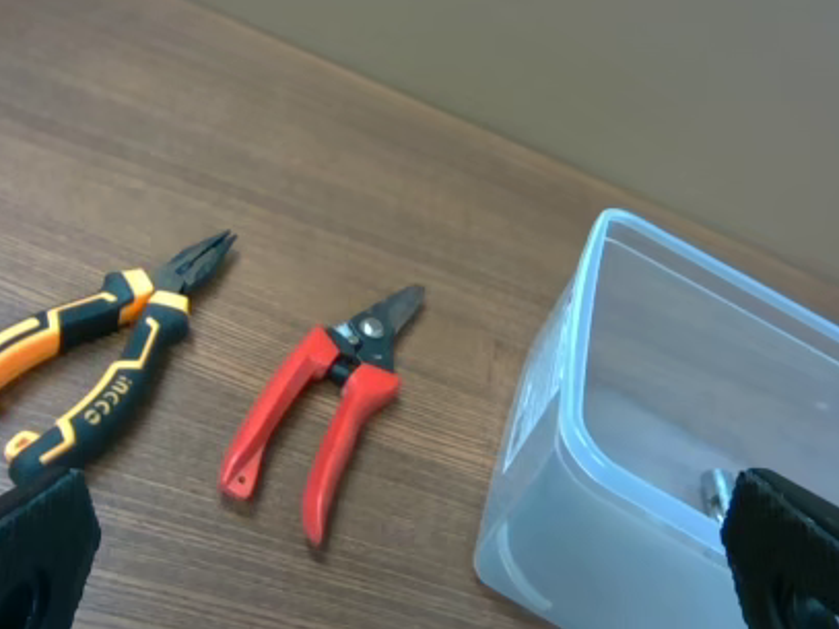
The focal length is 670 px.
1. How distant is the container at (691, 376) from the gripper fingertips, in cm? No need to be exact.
approx 32 cm
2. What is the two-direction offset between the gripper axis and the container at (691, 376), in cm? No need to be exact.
Move the gripper 15 cm to the right and 15 cm down.
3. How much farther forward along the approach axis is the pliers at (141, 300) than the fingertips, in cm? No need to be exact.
Close to 18 cm.
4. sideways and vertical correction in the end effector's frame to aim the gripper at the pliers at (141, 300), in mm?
The in-plane displacement from the gripper axis to the pliers at (141, 300) amounts to 119 mm to the left and 69 mm down.
